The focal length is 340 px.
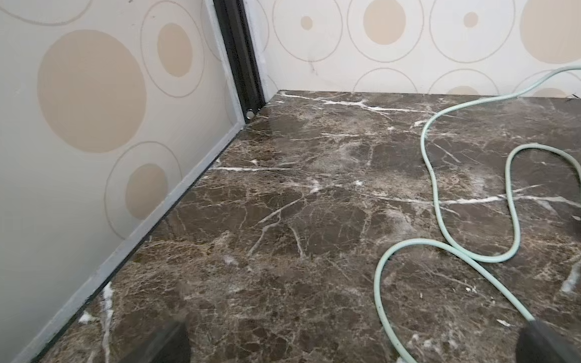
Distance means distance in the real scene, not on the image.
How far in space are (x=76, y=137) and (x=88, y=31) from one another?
0.294 ft

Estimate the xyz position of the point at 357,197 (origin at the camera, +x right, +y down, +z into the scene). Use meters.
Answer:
(0.065, 0.013, 0.314)

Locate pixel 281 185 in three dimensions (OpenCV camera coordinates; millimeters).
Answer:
(-6, 3, 348)

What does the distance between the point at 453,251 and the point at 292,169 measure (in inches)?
7.21

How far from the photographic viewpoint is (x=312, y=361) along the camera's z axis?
0.703ft

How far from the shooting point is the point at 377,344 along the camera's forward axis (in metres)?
0.212

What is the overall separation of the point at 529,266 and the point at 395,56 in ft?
1.029

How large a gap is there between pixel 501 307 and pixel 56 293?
0.357 metres

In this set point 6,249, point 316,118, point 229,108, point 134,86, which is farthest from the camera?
point 229,108

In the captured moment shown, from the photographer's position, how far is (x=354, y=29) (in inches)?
17.47

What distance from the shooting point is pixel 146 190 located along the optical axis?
1.354 ft

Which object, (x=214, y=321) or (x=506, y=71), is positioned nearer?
(x=214, y=321)

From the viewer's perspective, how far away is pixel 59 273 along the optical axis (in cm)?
33.8

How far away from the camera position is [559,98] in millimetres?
374

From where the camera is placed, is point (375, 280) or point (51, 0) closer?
point (375, 280)

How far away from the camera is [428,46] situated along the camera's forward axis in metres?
0.417

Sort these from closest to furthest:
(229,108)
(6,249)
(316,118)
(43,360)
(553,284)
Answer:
(553,284) → (43,360) → (6,249) → (316,118) → (229,108)

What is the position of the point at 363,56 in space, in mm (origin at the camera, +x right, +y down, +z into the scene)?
(106, -169, 459)

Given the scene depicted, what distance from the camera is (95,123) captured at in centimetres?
34.8

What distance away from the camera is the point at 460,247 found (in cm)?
24.6

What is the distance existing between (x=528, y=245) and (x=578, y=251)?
0.035 metres

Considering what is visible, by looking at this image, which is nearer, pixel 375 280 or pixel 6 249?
pixel 375 280

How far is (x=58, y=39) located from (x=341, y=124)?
280mm
